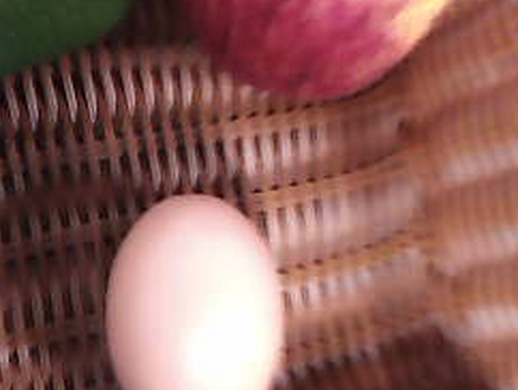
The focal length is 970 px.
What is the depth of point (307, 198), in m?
0.28
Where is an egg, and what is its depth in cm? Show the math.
Position in the image: (195, 298)
Opposite edges: (108, 319), (281, 319)
Apparent size = 281 - 108 = 173 px
Actual size ≈ 4.2 cm
Distance from the camera = focal length × actual size / apparent size = 970 × 4.2 / 173 = 23.5 cm
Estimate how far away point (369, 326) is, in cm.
27.5
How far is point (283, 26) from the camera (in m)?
0.22
